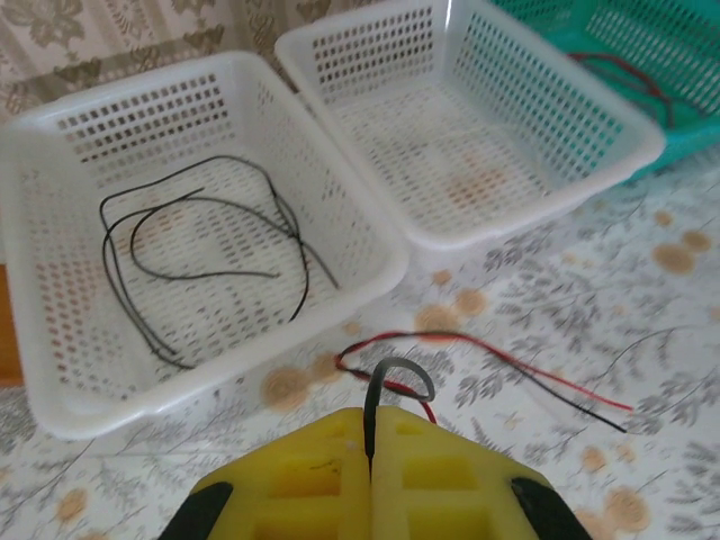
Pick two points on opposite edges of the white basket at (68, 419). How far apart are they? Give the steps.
Physical size ≈ 26.5 cm
Edges: (10, 295), (344, 162)
Size in pixels = √((344 - 10)² + (295 - 162)²) = 360 px
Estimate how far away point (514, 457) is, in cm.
34.1
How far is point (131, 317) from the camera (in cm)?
40.0
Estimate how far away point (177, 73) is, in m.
0.455
